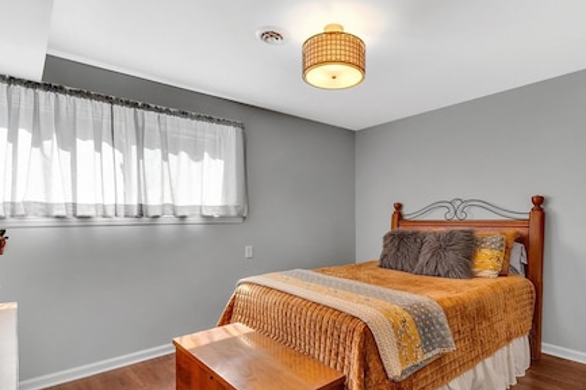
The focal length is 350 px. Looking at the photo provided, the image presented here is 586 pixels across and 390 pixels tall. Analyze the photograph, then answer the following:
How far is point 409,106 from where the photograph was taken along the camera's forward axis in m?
3.50

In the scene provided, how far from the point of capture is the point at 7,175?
8.19 feet

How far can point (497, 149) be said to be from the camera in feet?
10.0

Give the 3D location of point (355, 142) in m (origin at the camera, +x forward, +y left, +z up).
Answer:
(4.52, -0.83, 0.66)

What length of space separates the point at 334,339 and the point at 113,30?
218 centimetres

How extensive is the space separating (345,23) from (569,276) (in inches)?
101

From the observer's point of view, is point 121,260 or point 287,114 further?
point 287,114

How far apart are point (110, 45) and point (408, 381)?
2.66 metres

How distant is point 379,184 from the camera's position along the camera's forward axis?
417 cm

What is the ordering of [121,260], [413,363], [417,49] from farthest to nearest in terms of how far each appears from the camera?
1. [121,260]
2. [417,49]
3. [413,363]

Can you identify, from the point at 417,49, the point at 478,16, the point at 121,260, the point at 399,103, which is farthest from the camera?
the point at 399,103

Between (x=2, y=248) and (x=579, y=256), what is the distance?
380cm

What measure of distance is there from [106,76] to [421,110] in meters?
2.84

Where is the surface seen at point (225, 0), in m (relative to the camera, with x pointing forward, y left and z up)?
(1.95, 0.34, 1.00)

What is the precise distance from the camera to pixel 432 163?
3.58 meters

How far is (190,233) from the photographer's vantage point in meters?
3.17

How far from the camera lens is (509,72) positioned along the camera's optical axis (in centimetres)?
266

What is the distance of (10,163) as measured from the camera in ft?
8.25

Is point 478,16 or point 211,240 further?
point 211,240

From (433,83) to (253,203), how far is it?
1.98 m

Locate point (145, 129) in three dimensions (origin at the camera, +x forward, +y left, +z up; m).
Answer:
(2.97, 1.15, 0.51)

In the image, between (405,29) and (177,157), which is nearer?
(405,29)

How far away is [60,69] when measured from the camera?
2.71 meters
